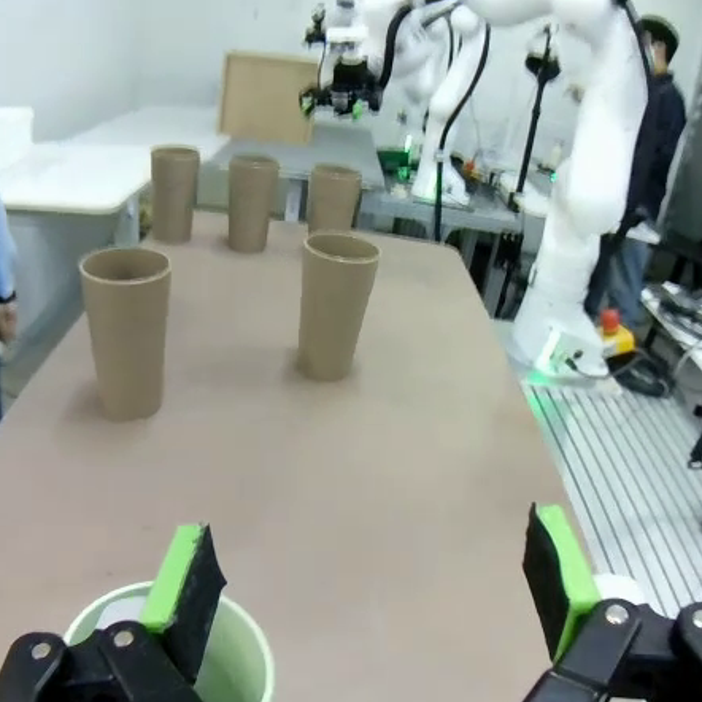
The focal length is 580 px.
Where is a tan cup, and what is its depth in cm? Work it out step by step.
Pixel: (129, 386)
Opposite edges: (122, 248), (141, 417)
Apparent span = sqrt((141 - 122)^2 + (417 - 248)^2) = 170 px
Real span: about 17.6 cm
Distance from the camera = focal length * real span / apparent span = 580 * 17.6 / 170 = 60.0 cm
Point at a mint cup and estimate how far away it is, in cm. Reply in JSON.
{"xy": [235, 685], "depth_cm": 24.3}
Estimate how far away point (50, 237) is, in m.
2.377
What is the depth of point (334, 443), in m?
0.592
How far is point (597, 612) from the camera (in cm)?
8.8
